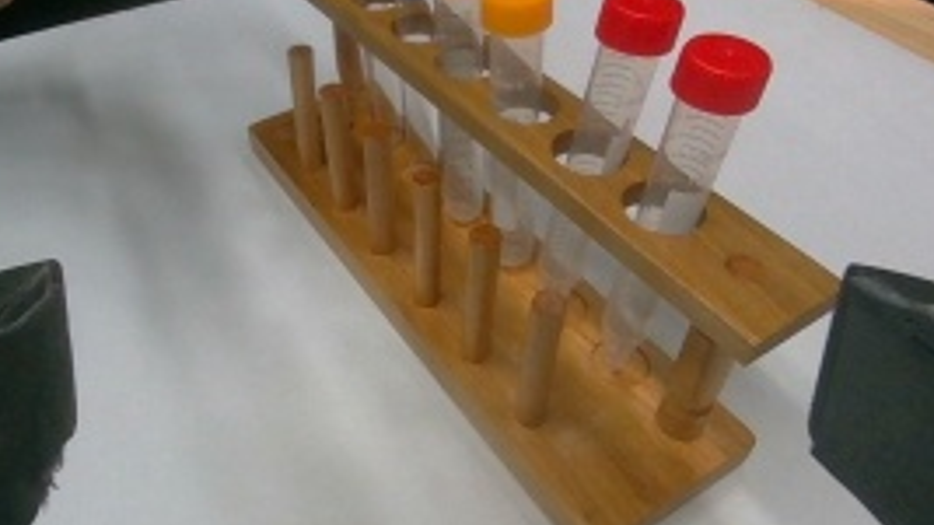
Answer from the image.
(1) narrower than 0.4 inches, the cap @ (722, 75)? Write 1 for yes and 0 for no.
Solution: 0
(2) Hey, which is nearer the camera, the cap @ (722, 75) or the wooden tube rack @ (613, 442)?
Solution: the cap
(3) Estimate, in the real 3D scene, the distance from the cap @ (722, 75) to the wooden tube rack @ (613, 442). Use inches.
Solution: 4.7 inches
